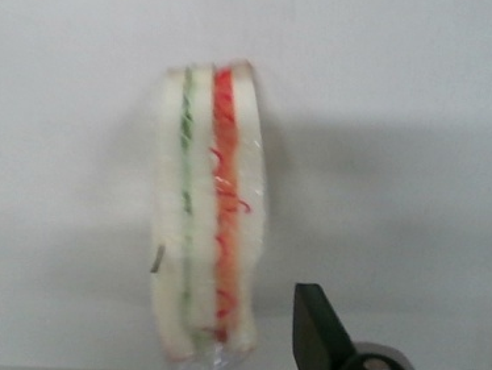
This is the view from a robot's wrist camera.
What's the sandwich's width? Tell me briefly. I'd put it at 5.3 cm.
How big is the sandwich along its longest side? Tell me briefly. It's 14.8 cm long.
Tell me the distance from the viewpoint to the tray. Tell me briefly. Roughly 29.0 cm from the viewpoint.
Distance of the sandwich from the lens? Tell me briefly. Close to 23.0 cm.
